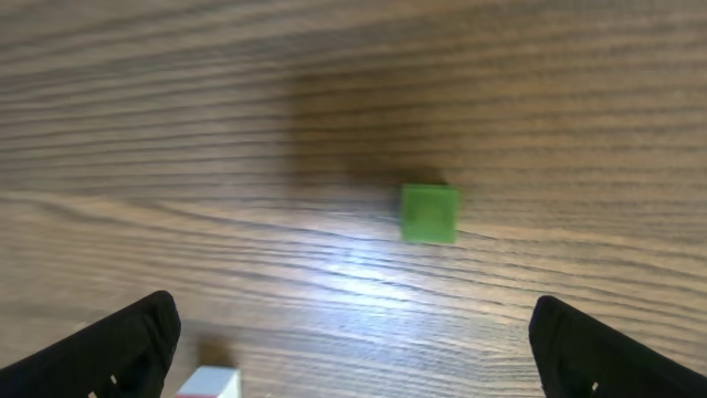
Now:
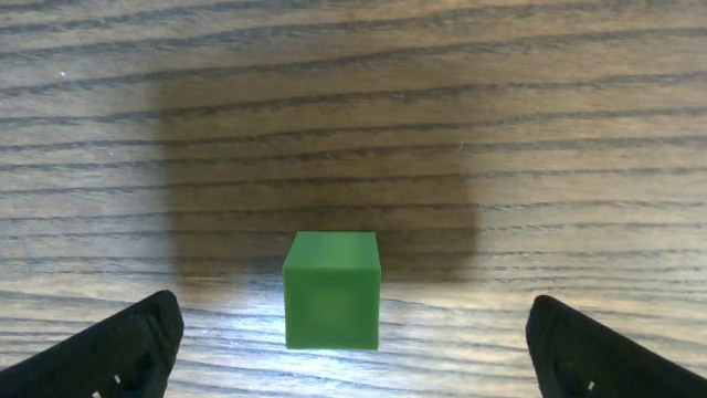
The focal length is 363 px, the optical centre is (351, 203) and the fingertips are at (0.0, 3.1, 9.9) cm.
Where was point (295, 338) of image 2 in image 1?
[408, 232]
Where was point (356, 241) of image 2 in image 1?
[440, 186]
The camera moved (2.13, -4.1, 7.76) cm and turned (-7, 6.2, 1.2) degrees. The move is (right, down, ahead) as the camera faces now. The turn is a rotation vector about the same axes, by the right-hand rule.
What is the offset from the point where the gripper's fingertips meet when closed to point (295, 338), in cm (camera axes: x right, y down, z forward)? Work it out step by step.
Same point in image 1: (408, 232)
Lens distortion: small
With the camera's turn undone = (408, 232) rotated by (7, -6.2, -1.2) degrees = (368, 187)
Shift in y = 187 - 338 = -151 px
Pixels from centre = 187 - 203 = -16 px
Depth = (focal length * move down - pixels from centre * move ahead) / shift = (363 * (-4.1) - (-16) * 7.76) / (-151) = (-1488.3 - (-124.16)) / (-151) = -1364.14 / (-151) = 9.0 cm
Right of the camera = (x - centre x) * depth / focal length = (295 - 351) * 9.0 / 363 = -1.4 cm
Down from the camera = (y - centre y) * depth / focal length = (338 - 203) * 9.0 / 363 = 3.3 cm
From the fingertips = (right, down, depth) - fingertips = (-1.4, 3.3, 9.0) - (0.0, 3.1, 9.9) = (-1.4, 0.2, -0.9) cm
Would closing now pinch that exact spot? yes
